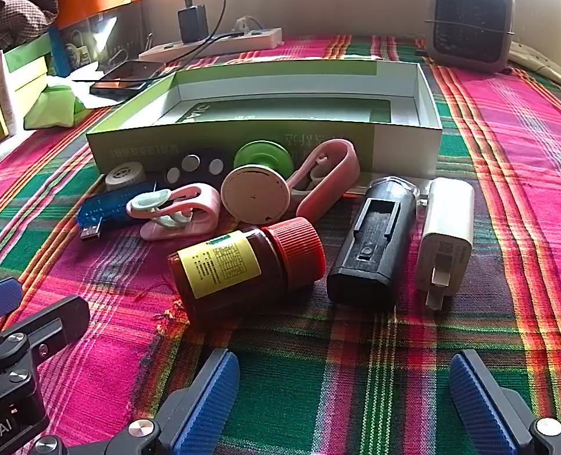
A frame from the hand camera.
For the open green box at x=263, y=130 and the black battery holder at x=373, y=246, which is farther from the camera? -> the open green box
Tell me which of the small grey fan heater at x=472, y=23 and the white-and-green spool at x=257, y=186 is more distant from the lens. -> the small grey fan heater
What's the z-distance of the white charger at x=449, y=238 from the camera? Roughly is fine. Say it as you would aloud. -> twelve centimetres
